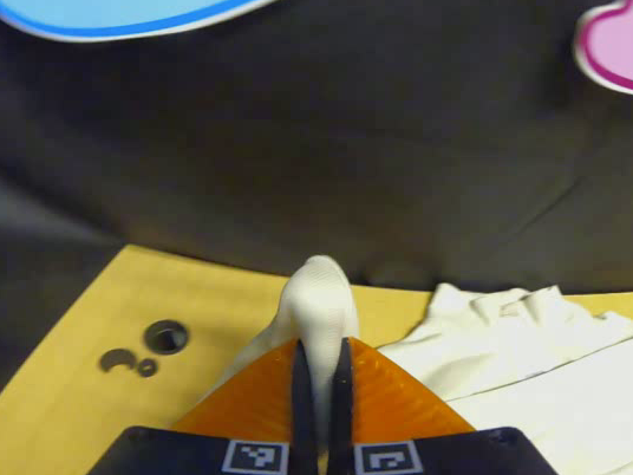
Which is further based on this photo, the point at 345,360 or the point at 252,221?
the point at 252,221

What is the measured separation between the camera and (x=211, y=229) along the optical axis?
15.19 inches

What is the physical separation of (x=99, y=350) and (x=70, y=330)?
59 millimetres

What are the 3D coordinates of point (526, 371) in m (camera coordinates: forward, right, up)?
(0.328, 0.211, -0.168)

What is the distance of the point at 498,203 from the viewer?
10.95 inches

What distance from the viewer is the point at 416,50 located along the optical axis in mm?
182

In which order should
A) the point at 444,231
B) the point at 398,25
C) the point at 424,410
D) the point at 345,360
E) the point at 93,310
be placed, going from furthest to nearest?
1. the point at 93,310
2. the point at 444,231
3. the point at 398,25
4. the point at 345,360
5. the point at 424,410

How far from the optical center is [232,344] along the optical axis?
38.6 cm

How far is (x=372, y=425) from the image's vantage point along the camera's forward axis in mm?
88

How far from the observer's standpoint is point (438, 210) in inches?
11.70

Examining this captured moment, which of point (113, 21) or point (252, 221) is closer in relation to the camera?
point (113, 21)

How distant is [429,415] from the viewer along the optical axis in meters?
0.091

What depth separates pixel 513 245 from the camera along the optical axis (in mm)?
324

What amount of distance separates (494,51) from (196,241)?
1.184 ft

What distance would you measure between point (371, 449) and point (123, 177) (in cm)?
34.4

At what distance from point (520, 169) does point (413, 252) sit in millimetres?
146

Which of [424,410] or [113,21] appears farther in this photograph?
[113,21]

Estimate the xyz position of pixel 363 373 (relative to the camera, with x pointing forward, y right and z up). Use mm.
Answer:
(118, 15, -52)

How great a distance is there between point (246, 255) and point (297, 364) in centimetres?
30.6

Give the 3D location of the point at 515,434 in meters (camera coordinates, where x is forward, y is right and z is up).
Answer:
(0.071, 0.046, -0.057)

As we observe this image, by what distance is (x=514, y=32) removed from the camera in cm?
15.9

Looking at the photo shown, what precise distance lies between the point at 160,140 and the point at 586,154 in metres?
0.330

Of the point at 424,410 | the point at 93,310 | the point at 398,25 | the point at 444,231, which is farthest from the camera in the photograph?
the point at 93,310
